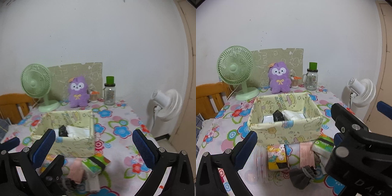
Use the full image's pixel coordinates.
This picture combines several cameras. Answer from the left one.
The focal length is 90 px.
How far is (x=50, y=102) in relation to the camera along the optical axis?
25.15 inches

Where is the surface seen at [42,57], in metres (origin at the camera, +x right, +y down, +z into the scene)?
(-0.422, -0.323, 0.582)

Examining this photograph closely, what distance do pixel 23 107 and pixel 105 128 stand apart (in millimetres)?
797

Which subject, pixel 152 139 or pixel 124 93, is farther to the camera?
pixel 124 93

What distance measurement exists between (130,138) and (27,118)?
1.961 feet

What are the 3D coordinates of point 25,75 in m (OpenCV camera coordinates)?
(-0.413, -0.141, 0.407)

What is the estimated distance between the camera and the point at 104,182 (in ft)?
0.554

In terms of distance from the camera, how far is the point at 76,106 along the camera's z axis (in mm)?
597

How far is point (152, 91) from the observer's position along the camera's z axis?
30.14 inches

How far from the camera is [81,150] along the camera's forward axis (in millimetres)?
231

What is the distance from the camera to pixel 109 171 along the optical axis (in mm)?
203

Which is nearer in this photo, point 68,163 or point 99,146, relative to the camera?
point 68,163

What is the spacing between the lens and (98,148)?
11.44 inches

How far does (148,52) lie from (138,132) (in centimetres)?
79.3

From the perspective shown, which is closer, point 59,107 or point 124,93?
point 59,107

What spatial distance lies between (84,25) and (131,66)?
1.582 ft

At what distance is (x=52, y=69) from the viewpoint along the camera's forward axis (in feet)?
2.062
